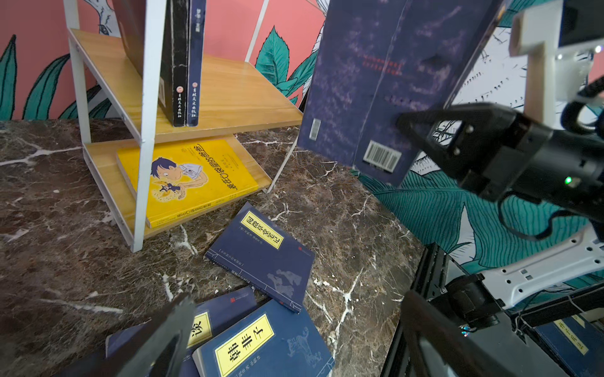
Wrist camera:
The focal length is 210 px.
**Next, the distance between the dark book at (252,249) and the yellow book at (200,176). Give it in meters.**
Looks like 0.166 meters.

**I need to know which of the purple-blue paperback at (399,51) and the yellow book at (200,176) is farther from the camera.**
The more distant is the yellow book.

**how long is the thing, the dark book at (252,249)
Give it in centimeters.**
I'd guess 18.4 centimeters.

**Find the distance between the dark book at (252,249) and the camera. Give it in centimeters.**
It's about 40.5 centimeters away.

